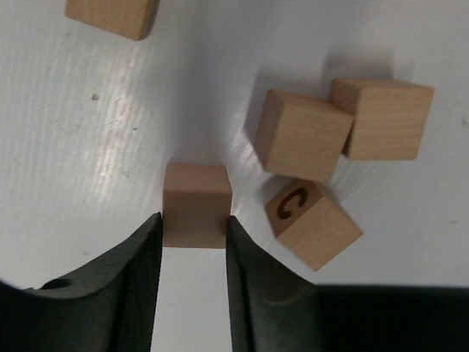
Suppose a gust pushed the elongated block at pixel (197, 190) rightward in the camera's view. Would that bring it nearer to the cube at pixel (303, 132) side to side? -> yes
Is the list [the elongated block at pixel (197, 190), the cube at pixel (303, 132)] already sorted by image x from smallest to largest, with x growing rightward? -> yes
